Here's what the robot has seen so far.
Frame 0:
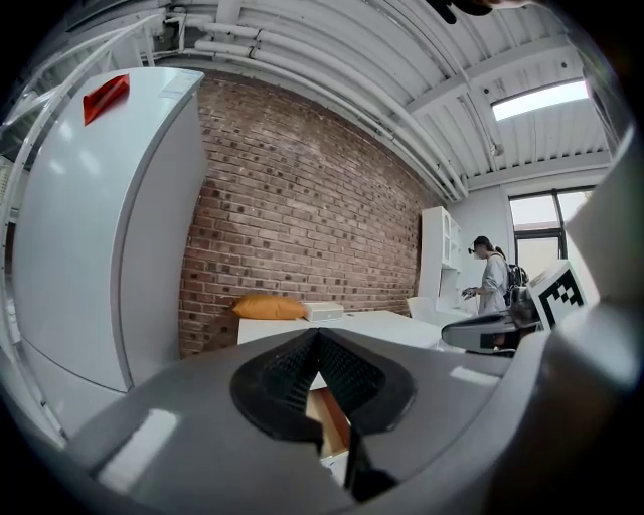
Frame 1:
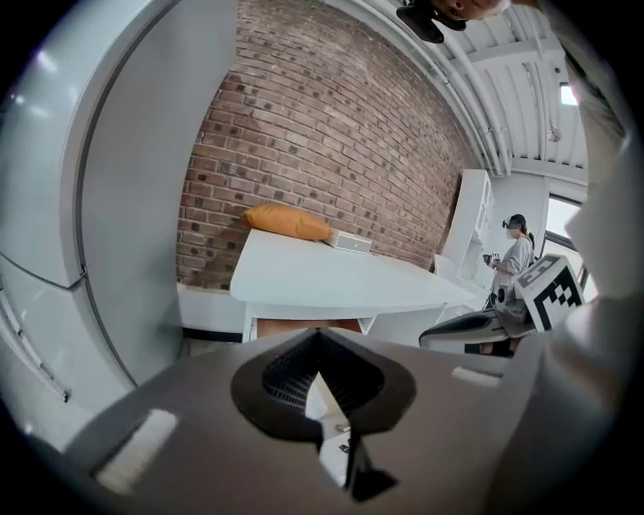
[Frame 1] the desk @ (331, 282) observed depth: 0.31 meters.
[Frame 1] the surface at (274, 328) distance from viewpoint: 0.39 meters.
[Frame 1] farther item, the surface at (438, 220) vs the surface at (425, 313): The surface at (438, 220).
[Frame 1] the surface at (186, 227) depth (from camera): 0.58 meters.
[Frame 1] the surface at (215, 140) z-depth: 0.50 meters.
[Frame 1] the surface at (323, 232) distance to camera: 0.66 meters.
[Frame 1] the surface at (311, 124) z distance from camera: 0.63 meters.
